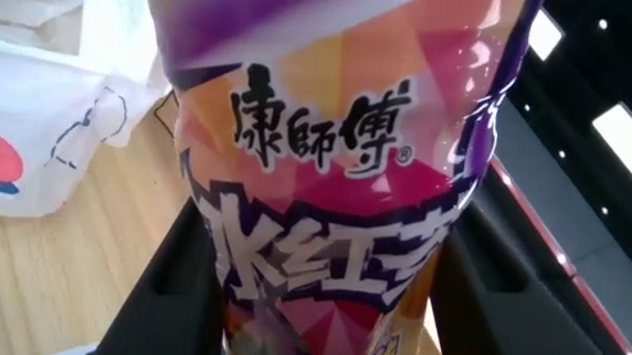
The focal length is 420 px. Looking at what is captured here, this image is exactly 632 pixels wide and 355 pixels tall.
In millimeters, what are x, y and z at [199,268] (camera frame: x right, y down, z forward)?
(-24, 19, 84)

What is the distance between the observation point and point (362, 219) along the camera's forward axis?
0.068 m

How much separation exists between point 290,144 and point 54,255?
0.228 meters

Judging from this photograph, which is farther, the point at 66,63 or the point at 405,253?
the point at 66,63

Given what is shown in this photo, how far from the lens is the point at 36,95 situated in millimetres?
192

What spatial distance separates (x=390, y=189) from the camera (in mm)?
66

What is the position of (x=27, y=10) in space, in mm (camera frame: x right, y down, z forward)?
(-228, -132, 313)

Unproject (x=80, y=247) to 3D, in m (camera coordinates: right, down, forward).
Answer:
(-0.149, 0.045, 0.251)

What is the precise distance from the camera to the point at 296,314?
0.079 m

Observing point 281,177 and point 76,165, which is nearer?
point 281,177

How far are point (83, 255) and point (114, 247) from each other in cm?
3.2

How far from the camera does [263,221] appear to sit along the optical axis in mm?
69

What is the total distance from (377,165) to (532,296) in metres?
0.042

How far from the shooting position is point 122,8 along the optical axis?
286 mm

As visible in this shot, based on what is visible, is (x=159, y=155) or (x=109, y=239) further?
(x=159, y=155)

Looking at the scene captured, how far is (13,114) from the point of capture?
0.182 m

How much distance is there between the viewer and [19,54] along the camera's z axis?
0.622ft

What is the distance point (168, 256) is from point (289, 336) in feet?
0.098

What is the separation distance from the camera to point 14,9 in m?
0.305

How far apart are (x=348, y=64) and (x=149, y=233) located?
31.6 centimetres

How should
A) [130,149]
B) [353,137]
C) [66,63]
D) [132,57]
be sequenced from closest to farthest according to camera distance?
[353,137] < [66,63] < [132,57] < [130,149]

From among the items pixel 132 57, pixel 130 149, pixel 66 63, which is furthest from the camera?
pixel 130 149

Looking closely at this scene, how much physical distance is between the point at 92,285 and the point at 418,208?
9.46 inches
